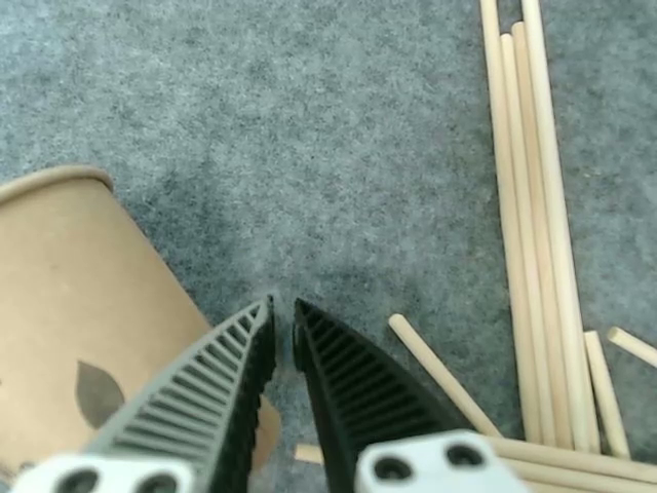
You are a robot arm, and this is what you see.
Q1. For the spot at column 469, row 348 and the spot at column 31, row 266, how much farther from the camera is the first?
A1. 7.2 cm

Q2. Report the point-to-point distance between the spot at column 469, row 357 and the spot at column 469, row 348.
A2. 0.3 cm

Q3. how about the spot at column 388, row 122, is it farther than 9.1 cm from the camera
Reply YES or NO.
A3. YES

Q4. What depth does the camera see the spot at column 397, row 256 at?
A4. 16.8 cm

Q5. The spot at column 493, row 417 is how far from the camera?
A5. 16.5 cm

